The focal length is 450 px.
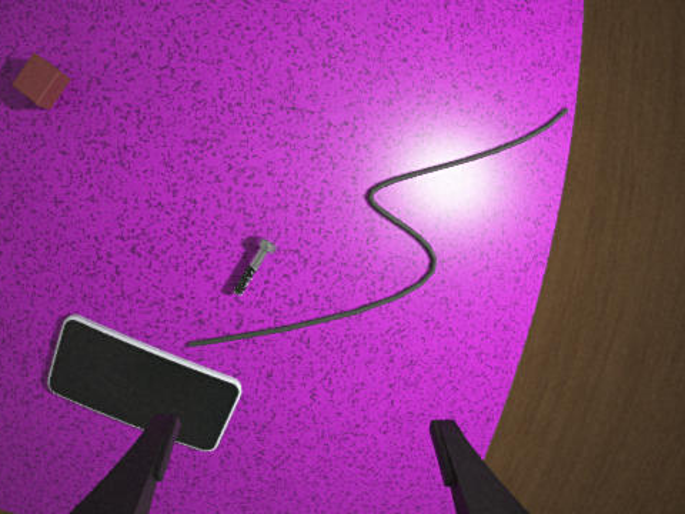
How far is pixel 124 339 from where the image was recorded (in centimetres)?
29.7

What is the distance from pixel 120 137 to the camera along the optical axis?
279mm

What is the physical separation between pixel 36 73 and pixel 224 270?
0.632 feet

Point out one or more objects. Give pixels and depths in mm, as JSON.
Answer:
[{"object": "phone", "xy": [140, 383], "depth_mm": 305}, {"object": "bolt", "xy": [254, 263], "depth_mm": 308}, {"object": "cube", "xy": [40, 82], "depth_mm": 233}]

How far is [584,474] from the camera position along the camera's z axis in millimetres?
1585

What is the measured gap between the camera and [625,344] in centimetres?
148.9

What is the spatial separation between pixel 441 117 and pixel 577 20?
190mm

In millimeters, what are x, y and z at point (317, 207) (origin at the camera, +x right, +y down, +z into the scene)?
(-18, -35, 324)

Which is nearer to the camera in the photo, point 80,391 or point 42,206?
point 42,206

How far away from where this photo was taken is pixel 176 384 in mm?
312

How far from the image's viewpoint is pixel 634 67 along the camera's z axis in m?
1.287

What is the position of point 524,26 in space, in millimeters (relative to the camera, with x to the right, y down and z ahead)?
(162, -200, 340)

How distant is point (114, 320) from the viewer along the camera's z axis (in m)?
0.300

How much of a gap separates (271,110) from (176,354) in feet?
0.628

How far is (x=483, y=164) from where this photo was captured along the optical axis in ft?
1.154

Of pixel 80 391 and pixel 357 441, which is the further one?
pixel 357 441

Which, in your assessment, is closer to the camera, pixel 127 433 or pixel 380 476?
pixel 127 433

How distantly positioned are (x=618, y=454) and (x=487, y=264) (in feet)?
6.215
